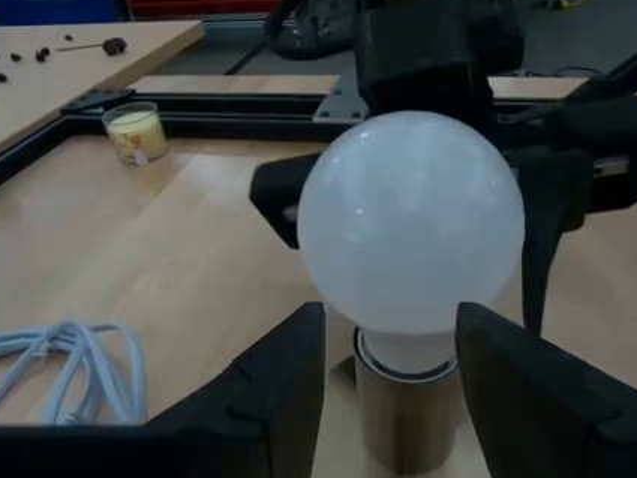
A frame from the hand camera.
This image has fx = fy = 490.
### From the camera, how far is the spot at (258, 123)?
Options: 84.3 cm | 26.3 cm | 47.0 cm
47.0 cm

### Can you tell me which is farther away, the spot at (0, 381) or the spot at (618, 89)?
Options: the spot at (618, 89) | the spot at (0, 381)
the spot at (618, 89)

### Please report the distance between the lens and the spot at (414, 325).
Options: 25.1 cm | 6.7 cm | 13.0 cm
13.0 cm

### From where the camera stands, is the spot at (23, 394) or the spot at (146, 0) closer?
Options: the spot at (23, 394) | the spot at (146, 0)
the spot at (23, 394)

